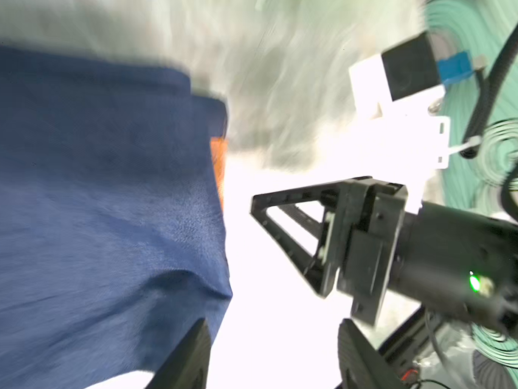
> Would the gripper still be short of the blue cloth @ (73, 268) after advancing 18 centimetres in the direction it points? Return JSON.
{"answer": false}
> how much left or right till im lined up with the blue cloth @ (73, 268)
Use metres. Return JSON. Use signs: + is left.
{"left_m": 0.142}
